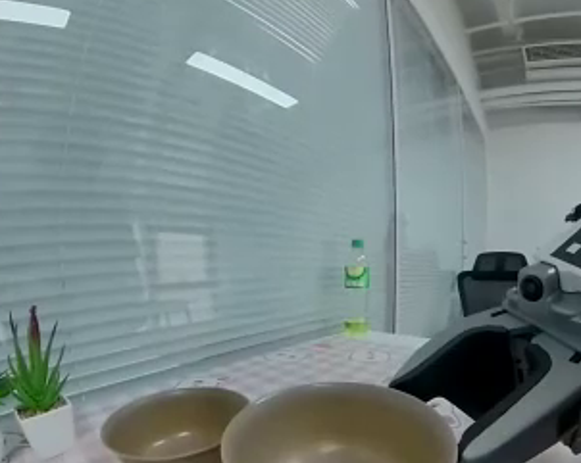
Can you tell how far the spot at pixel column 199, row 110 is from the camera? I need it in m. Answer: 0.54
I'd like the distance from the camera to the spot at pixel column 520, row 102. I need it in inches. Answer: 93
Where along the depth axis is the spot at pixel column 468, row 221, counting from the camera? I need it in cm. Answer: 193
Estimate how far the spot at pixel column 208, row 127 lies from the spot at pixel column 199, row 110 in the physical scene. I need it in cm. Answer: 3
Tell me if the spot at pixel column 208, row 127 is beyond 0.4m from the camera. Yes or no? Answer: Yes.
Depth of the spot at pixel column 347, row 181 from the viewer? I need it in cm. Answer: 84
